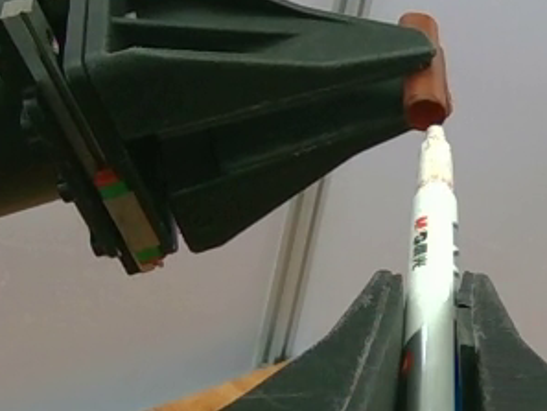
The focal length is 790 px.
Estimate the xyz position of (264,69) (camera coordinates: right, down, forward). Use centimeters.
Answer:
(-0.1, -3.3, 19.5)

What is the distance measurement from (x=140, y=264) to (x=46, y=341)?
59.7cm

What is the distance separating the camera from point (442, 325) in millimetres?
128

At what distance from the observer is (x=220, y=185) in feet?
0.71

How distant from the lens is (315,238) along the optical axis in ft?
3.17

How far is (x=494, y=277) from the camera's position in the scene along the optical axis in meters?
0.80

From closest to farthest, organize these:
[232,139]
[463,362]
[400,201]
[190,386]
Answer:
[463,362] < [232,139] < [400,201] < [190,386]

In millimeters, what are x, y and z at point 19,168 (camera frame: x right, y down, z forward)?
(-64, -10, 229)

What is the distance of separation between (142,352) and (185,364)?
0.06 metres

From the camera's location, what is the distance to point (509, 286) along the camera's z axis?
0.79 meters

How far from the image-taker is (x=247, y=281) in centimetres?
94.2

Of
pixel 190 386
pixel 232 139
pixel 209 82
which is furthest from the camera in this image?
pixel 190 386

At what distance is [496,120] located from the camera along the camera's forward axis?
786 mm

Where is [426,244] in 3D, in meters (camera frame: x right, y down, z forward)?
(0.030, 0.008, 0.151)

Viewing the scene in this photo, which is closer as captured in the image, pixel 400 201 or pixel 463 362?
pixel 463 362

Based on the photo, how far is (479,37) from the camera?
790 millimetres

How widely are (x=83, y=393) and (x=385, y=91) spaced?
696 mm

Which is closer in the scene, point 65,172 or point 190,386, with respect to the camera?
point 65,172

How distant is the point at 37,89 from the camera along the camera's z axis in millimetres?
200

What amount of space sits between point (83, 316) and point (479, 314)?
0.73 metres

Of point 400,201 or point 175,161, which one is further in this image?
point 400,201

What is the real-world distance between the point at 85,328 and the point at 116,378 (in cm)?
7.7

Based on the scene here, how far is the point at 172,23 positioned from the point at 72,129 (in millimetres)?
36
